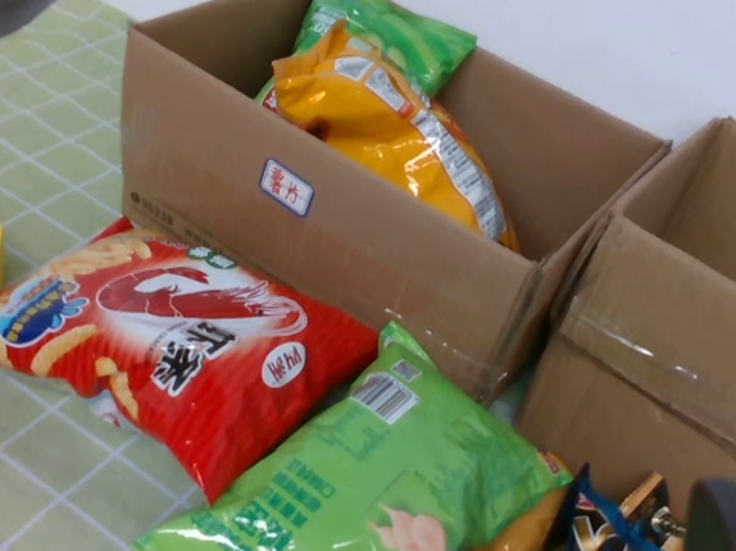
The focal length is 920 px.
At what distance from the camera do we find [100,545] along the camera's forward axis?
483 mm

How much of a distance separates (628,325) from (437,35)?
301mm

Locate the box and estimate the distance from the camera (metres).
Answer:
(358, 241), 0.563 metres

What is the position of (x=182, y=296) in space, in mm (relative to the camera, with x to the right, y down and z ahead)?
(-104, 12, 520)

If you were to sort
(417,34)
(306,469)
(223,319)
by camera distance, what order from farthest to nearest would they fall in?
(417,34)
(223,319)
(306,469)

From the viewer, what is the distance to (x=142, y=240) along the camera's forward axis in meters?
0.56

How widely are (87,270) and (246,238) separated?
0.12m

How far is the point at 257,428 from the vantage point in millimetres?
478

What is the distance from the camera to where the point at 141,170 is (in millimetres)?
651

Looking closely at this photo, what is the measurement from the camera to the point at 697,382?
502 mm

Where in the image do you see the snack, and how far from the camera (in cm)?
(390, 132), 58.1 cm

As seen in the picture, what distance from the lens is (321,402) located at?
534 millimetres

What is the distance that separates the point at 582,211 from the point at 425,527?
348mm

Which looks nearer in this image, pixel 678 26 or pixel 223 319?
pixel 223 319

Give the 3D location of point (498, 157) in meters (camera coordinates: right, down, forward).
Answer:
(0.104, -0.094, 0.740)

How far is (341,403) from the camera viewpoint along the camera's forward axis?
49.9cm

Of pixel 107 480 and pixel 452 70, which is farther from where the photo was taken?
pixel 452 70

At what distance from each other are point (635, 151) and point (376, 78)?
211 millimetres

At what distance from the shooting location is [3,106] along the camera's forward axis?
725mm
